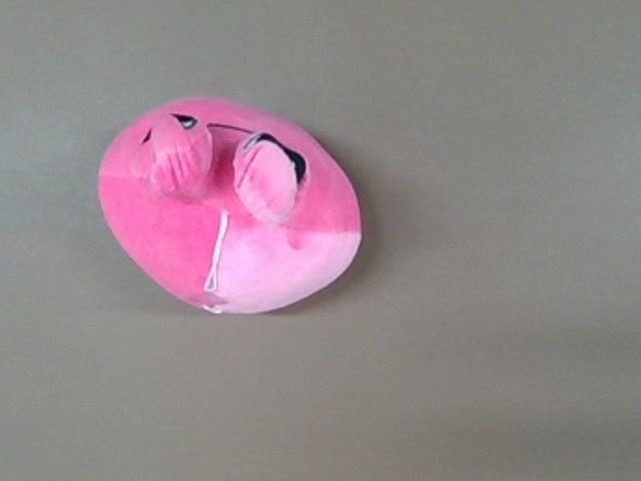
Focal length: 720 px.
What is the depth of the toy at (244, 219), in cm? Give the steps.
Physical size ≈ 16.7 cm
Endpoints: (141, 116), (317, 292)
Size in pixels = √((317 - 141)² + (292 - 116)²) = 249 px
Distance from the camera = focal length · physical size / size in pixels = 720 · 16.7 / 249 = 48.3 cm
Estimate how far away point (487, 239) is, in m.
0.59
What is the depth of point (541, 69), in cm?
57.2
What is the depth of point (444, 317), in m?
0.60
